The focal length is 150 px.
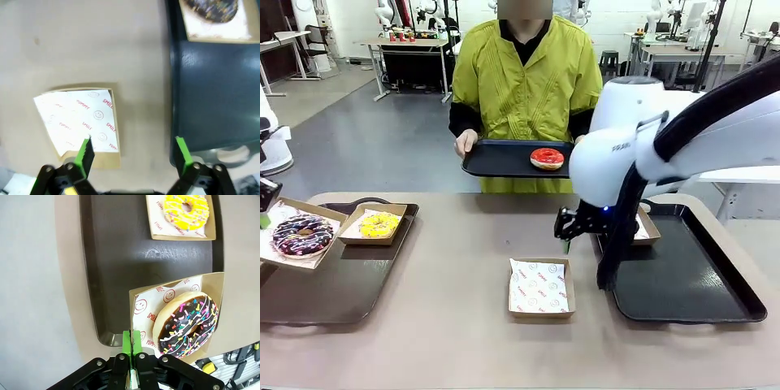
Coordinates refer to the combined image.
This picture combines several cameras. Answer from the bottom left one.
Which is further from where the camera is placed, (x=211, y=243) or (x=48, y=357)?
(x=48, y=357)

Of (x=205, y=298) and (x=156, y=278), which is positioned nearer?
(x=205, y=298)

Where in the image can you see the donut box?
(217, 286)

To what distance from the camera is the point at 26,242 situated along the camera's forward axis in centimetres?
28.1

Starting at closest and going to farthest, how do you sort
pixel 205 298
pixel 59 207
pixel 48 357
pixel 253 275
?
pixel 205 298 < pixel 59 207 < pixel 253 275 < pixel 48 357

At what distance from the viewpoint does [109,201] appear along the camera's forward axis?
25.4cm

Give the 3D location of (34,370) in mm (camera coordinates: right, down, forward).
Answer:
(-358, 286, 419)

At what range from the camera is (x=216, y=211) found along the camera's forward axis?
0.773 feet

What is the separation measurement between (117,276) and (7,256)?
0.312 m

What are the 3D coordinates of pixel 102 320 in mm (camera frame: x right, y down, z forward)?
(-61, 58, 325)

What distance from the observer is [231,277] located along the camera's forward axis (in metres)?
0.298

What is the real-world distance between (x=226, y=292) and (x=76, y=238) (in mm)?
371

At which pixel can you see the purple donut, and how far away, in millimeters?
(187, 322), 148 millimeters

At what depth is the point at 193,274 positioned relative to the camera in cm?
29.6

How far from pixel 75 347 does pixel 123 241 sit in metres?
0.303

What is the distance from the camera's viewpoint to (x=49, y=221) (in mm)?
268

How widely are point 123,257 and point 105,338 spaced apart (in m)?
0.187

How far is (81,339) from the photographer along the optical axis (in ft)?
1.159

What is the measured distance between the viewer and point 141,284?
11.97 inches
